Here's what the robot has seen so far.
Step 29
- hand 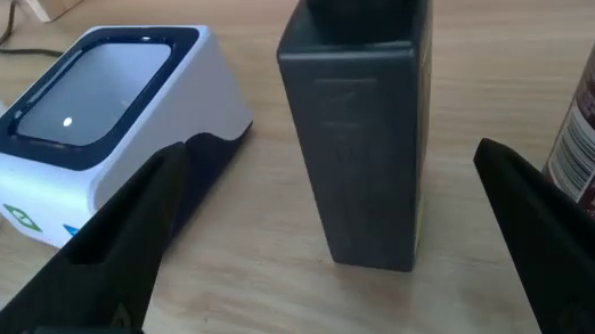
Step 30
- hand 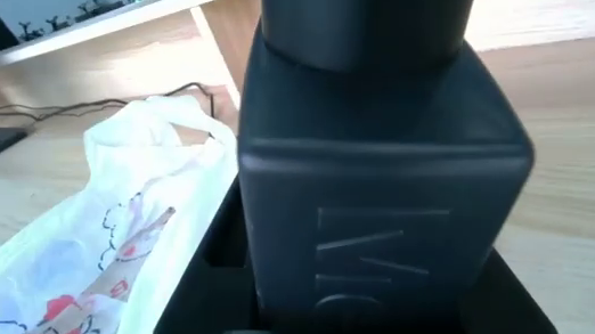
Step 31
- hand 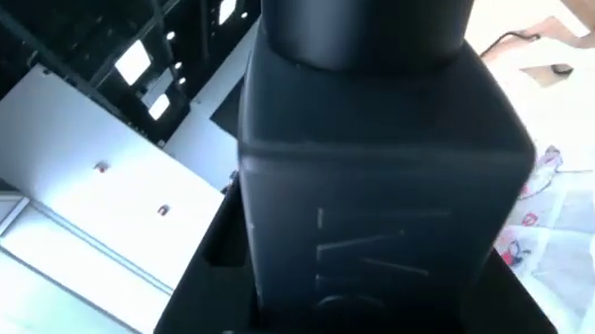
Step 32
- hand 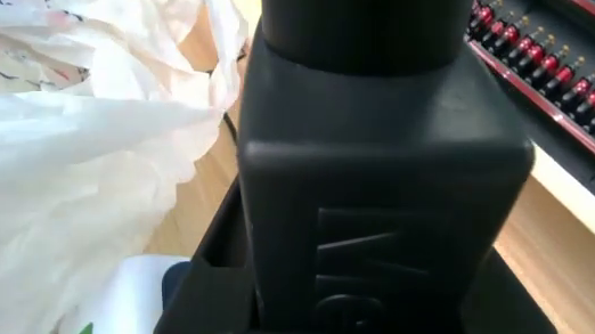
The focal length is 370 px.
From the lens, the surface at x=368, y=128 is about 0.048 meters away.
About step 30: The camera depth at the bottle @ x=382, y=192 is 0.050 meters.
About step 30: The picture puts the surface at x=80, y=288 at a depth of 0.326 meters.
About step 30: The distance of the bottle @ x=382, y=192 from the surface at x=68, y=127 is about 0.928 meters.
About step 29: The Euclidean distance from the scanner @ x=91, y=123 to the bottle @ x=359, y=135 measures 0.130 meters.
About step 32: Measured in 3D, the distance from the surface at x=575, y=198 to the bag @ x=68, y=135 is 0.270 meters.
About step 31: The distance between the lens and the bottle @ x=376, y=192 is 0.049 meters.
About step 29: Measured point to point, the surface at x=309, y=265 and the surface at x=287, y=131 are 0.093 meters apart.
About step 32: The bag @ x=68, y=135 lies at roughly 0.103 meters from the camera.
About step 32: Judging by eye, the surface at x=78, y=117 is 0.106 meters from the camera.
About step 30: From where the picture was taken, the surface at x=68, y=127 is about 0.821 meters away.
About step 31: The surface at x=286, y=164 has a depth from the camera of 0.047 meters.
